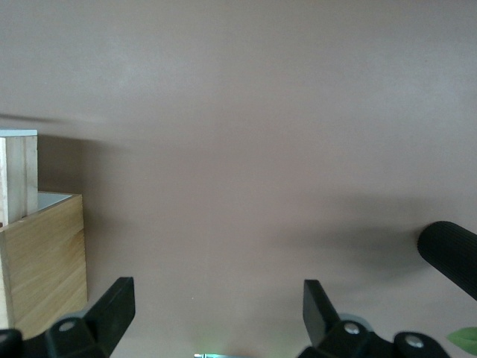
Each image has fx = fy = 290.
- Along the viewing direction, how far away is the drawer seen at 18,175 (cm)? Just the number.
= 42.9
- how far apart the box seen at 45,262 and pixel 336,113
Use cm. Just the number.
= 58.6
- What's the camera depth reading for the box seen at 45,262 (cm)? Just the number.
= 49.1
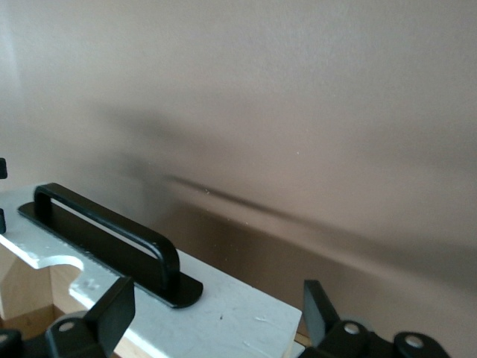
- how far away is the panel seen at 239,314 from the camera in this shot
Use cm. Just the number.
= 18.6
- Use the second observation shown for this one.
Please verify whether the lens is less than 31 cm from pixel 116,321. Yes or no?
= yes
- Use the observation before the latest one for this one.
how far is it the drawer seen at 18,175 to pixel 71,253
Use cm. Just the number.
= 20.5
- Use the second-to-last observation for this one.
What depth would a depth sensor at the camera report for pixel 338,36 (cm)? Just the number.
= 51.8
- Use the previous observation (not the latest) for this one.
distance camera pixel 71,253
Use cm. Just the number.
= 56.5
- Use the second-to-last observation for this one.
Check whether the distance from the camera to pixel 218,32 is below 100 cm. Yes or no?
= yes
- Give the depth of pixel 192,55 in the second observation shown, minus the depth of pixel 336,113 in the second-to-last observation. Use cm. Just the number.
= -24.0
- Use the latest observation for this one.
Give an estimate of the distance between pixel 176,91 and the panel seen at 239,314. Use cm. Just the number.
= 25.0
